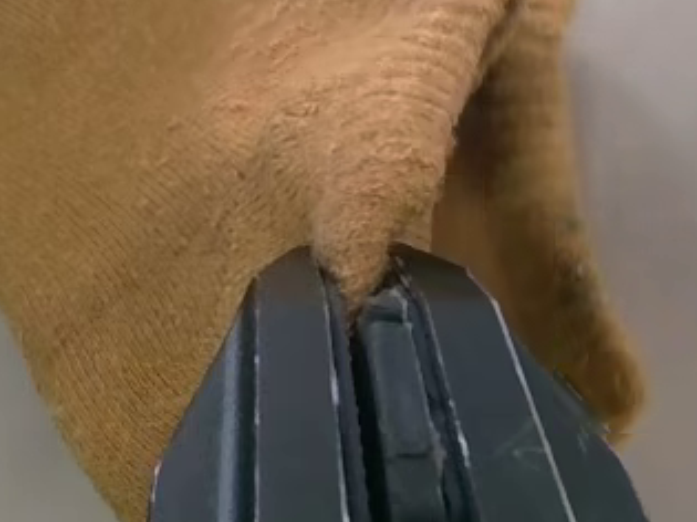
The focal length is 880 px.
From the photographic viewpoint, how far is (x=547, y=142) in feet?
0.38

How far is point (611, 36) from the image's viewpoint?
5.63 inches

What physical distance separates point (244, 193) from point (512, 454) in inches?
2.25

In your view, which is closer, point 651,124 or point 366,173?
point 366,173

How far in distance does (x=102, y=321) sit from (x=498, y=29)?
66 millimetres

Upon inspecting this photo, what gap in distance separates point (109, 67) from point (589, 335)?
0.271ft

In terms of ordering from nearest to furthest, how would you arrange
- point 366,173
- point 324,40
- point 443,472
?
point 443,472 → point 366,173 → point 324,40

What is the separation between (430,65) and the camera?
4.03 inches

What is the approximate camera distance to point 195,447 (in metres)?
0.06

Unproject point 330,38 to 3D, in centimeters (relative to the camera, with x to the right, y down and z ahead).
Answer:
(-0.2, -3.0, 11.7)

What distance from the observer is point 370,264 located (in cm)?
8.5

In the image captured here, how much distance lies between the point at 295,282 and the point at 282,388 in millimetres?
13

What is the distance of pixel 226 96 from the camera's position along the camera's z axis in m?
0.12

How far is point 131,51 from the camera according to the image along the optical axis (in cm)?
13.6

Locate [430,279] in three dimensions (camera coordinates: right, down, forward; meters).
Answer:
(0.007, 0.002, 0.080)

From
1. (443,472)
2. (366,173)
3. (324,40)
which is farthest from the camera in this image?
(324,40)

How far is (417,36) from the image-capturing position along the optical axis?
0.11 meters

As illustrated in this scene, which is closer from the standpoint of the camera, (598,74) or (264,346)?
(264,346)

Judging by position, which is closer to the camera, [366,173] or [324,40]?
[366,173]

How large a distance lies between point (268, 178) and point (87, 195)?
0.04 meters

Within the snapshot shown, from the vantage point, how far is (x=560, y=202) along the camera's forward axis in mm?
114

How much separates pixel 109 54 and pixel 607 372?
0.09 metres

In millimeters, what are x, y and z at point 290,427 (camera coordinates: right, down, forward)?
(-4, 12, 64)
